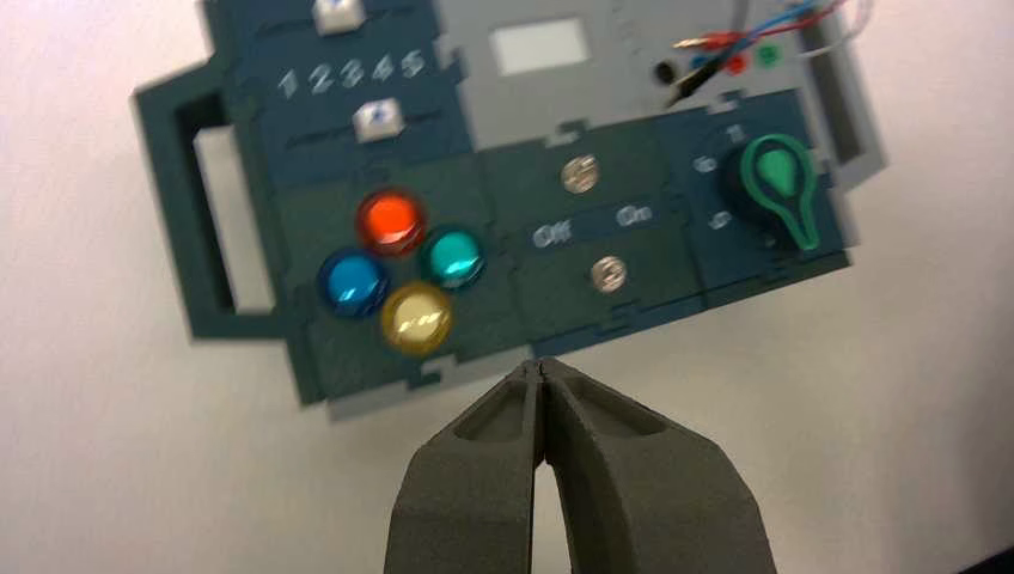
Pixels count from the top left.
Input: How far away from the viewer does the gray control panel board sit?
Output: roughly 25.3 centimetres
